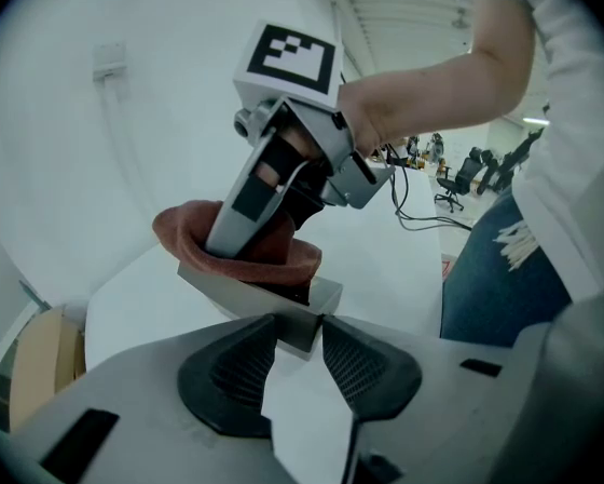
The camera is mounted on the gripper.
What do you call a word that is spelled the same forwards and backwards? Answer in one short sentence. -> Such a word is called a palindrome.
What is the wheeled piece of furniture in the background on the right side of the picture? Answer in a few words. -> A black office chair
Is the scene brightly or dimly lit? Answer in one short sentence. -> The scene is brightly lit.
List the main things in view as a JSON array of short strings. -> ["reddish-brown cloth", "open grey box", "hand-held gripper with a black-and-white marker", "black gripper fingers", "person's arm", "white table", "black cables", "office chair", "cardboard box"]
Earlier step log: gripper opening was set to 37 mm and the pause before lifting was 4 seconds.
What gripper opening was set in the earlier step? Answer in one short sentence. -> The gripper opening was set to 37 mm.
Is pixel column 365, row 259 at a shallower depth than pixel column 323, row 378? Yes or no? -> no
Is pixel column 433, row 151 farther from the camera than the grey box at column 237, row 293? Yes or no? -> yes
